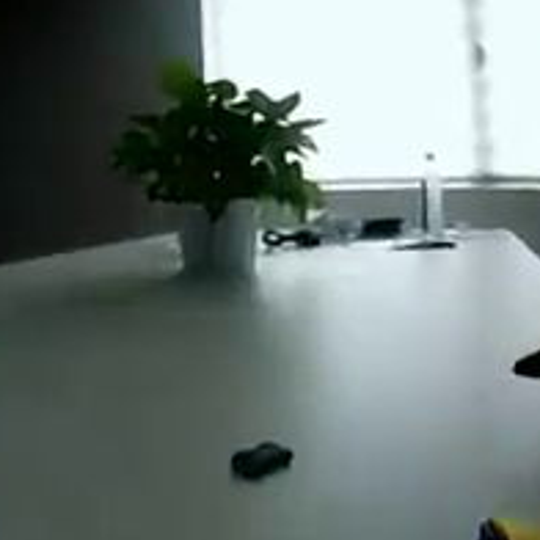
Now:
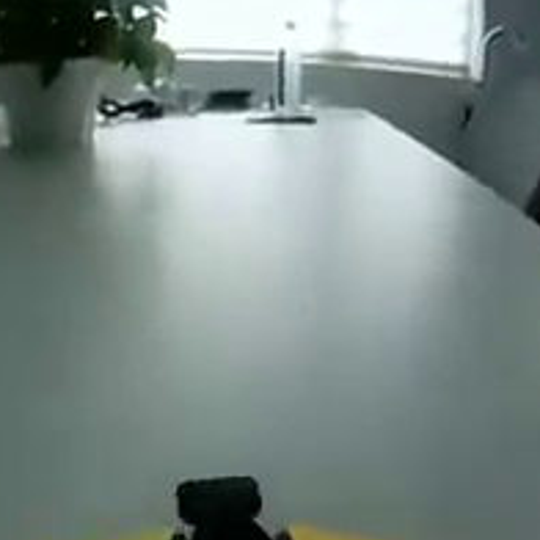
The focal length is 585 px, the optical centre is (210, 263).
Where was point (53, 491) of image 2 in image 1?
[196, 455]
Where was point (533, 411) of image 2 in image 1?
[508, 434]
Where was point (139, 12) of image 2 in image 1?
[290, 156]
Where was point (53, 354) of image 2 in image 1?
[206, 399]
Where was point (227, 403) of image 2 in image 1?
[307, 424]
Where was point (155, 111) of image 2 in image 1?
[313, 240]
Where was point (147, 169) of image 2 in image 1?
[307, 293]
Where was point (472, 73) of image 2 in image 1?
out of view
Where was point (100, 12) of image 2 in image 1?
[257, 157]
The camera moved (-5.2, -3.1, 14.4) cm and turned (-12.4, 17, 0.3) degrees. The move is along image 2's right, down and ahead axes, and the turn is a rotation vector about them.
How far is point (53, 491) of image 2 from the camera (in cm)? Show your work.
In image 1: (196, 455)
Lens distortion: too large to triangulate
Estimated depth ≈ 16.3 cm
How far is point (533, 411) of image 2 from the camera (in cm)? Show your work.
In image 1: (508, 434)
Lens distortion: too large to triangulate
Estimated depth ≈ 20.1 cm
